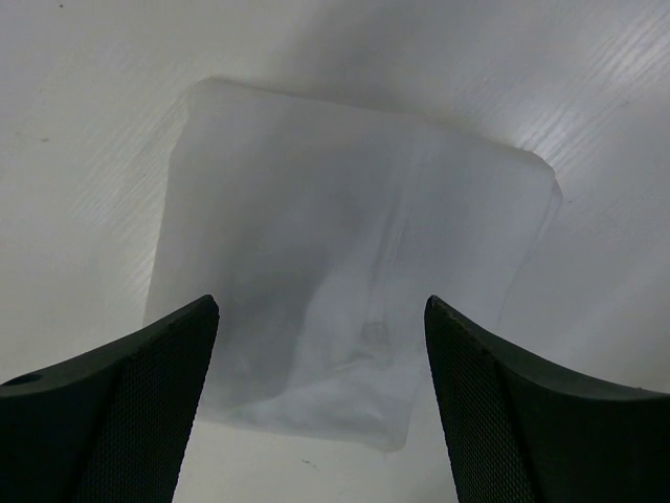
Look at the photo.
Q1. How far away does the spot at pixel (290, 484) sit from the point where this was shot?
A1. Looks like 11.3 inches.

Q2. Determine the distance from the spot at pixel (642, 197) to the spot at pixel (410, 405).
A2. Roughly 7.7 inches in a straight line.

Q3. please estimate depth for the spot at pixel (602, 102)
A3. Around 9.0 inches.

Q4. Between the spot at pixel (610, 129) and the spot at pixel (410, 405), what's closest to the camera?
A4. It looks like the spot at pixel (610, 129) is nearer.

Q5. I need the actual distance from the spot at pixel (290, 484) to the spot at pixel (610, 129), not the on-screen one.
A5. Just about 12.0 inches.

